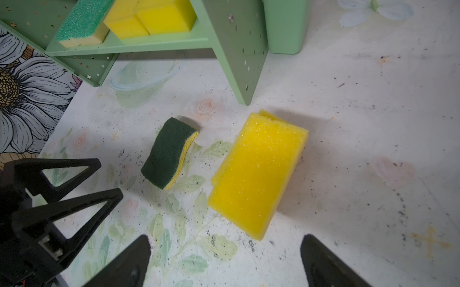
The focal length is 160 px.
### Someone facing the camera is told to glance toward the bright-green-topped sponge at pixel (83, 29). With 12 o'clock straight ahead, should they glance nearer 9 o'clock or 3 o'clock?
3 o'clock.

### If someone wrongly assumed the bright-green-topped sponge at pixel (83, 29) and the yellow sponge at pixel (165, 16) were equally far from the camera, would they underestimate or overestimate how big the bright-green-topped sponge at pixel (83, 29) is compared with the yellow sponge at pixel (165, 16)?
Underestimate.

### To line up the gripper with the yellow sponge at pixel (165, 16), which way, left or right, should the yellow sponge at pixel (165, 16) be moved in the camera's view?
Right.

### Sliding the bright-green-topped sponge at pixel (83, 29) straight sideways out of the frame, which way is the shorter trip, right or left?
Left.

### In a depth image where larger numbers mean farther from the camera, which would have the larger value, the bright-green-topped sponge at pixel (83, 29) or the yellow sponge at pixel (165, 16)?
The bright-green-topped sponge.

